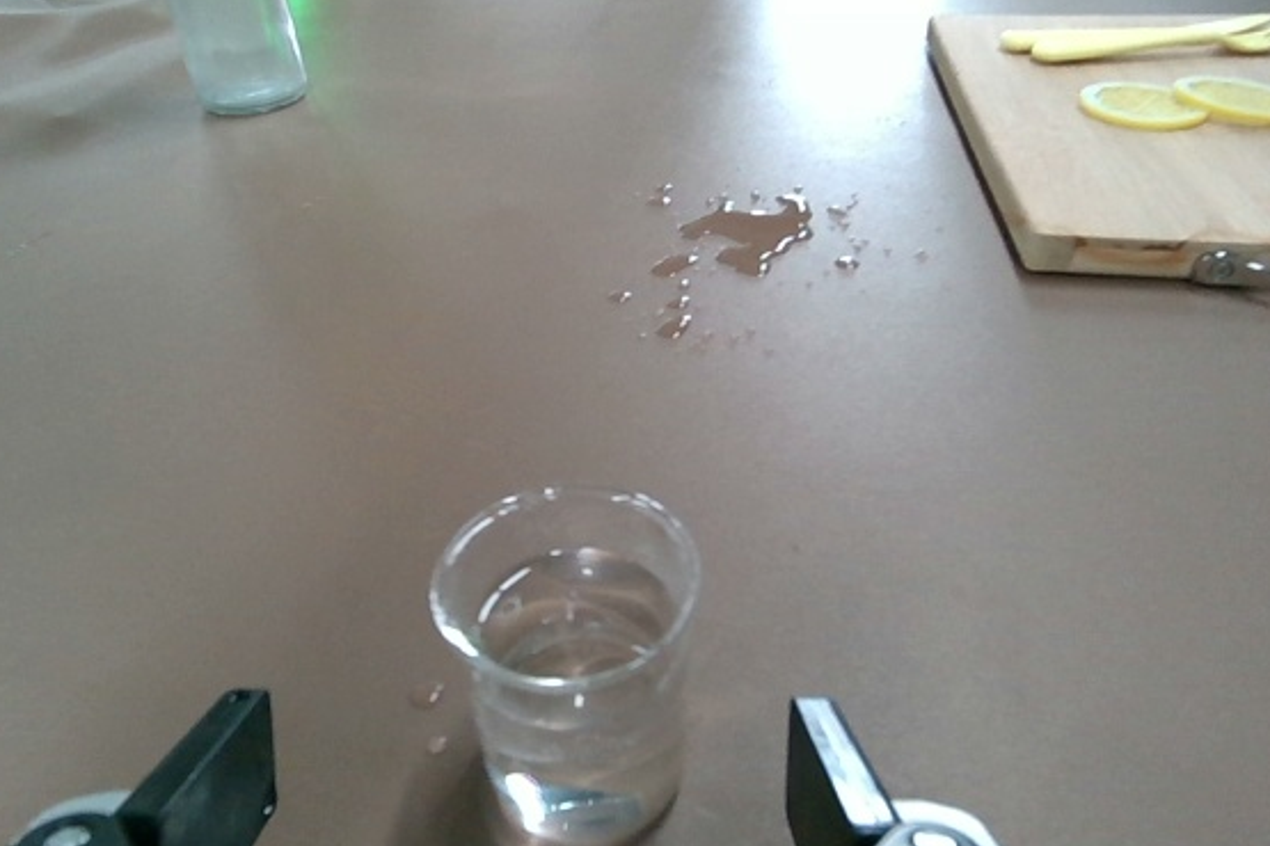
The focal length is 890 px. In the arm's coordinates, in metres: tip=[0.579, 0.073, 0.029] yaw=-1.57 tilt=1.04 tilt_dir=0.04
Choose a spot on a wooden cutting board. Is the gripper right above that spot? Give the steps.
Wooden cutting board: pixel (1090, 195)
Where the gripper would land: (546, 762)
Gap right in the picture: about 0.219 m
Gap up in the picture: about 0.244 m
Picture right, in the arm's axes = (cos(yaw), sin(yaw)) = (cos(-1.57), sin(-1.57)) = (0.001, -1.000)
Picture up, in the arm's axes = (-sin(yaw), cos(yaw)) = (1.000, 0.001)
Move = gap right * picture right + gap up * picture up = 0.219 * (0.001, -1.000) + 0.244 * (1.000, 0.001) = (0.244, -0.219) m
Target = tip + move = (0.579, 0.073) + (0.244, -0.219) = (0.823, -0.146) m
Length of the move = sqrt(0.244^2 + (-0.219)^2) = 0.328 m
Lined up (within 0.02 m)? 0.328 >= 0.02, so no
